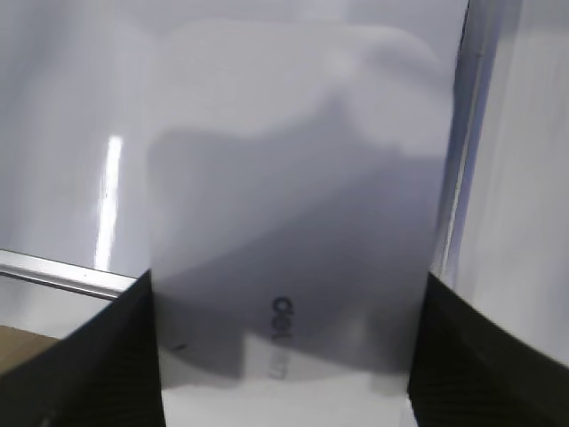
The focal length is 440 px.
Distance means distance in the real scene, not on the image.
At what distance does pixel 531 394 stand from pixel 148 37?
11.54 inches

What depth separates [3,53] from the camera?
12.38 inches

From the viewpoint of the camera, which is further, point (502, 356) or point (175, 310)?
point (175, 310)

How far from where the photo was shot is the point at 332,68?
0.272 feet

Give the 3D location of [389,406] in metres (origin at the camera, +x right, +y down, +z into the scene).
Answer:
(0.025, 0.050, 0.106)

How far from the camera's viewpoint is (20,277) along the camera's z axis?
314mm

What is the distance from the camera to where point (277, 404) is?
0.10 meters

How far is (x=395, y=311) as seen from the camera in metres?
0.10

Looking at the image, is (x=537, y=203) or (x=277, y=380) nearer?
(x=277, y=380)

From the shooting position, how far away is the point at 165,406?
0.11m

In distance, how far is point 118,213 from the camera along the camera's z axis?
308mm

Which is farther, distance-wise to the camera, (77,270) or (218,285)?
(77,270)

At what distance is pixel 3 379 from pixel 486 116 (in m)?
0.25

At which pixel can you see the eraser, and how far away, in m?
[293,223], 0.091 m

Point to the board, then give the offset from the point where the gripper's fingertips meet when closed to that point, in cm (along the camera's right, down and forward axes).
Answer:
[72,133], offset (-14.9, -7.0, 18.8)

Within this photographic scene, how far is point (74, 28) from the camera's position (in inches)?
11.87

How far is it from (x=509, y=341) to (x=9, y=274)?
0.34 metres

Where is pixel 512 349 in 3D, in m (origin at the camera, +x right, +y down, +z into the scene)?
(0.040, 0.027, 0.078)
